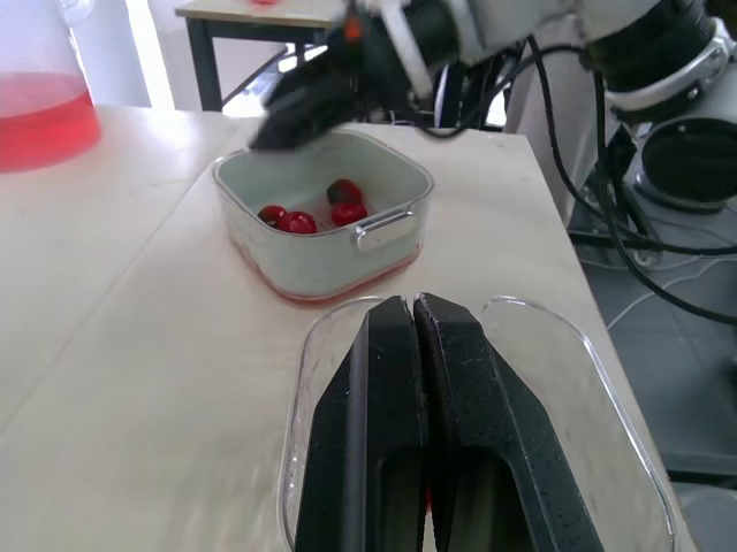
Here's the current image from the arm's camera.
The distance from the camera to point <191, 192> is 0.476 metres.
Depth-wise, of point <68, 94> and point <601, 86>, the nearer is point <601, 86>.
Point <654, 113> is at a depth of 0.273 metres.
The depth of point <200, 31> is 1.093 metres.
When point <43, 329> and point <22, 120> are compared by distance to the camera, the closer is point <43, 329>.
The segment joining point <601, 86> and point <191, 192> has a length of 0.388 metres.
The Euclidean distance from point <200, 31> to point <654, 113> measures 1.125 metres.
